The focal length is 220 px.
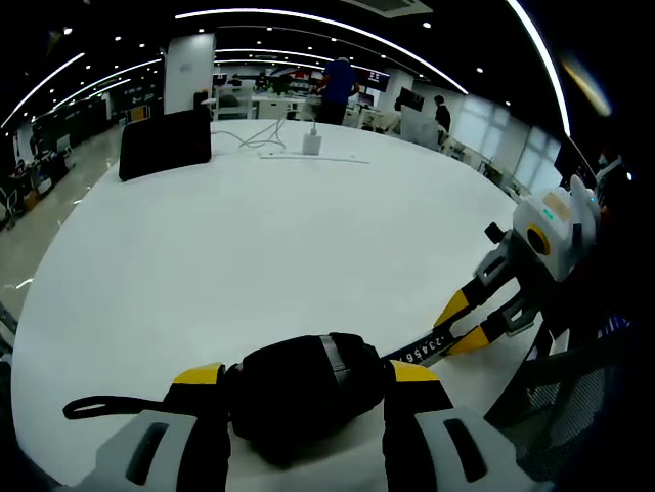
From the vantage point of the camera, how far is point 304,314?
192 millimetres

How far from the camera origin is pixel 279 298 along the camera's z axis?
199 mm

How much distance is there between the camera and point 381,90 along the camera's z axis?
7.942ft

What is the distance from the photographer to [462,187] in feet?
2.20

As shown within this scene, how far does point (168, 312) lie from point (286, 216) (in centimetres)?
19.4

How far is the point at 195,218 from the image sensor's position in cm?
26.0

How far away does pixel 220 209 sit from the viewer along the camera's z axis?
0.926ft

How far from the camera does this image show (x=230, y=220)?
0.27 m

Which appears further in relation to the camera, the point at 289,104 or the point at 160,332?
the point at 289,104

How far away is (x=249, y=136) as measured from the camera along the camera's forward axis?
584mm

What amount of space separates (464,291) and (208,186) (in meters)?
0.40

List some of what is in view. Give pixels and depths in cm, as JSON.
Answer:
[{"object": "black tape measure case", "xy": [297, 405], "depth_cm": 6.7}]

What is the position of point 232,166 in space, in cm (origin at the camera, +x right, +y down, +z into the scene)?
(-16.9, -18.8, 39.5)

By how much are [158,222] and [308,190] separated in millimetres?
248

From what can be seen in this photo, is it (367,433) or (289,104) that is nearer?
(367,433)

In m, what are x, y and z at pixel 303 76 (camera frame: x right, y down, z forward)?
(-0.324, -4.856, 4.309)

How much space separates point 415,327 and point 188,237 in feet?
0.90

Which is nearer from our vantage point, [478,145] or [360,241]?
[360,241]
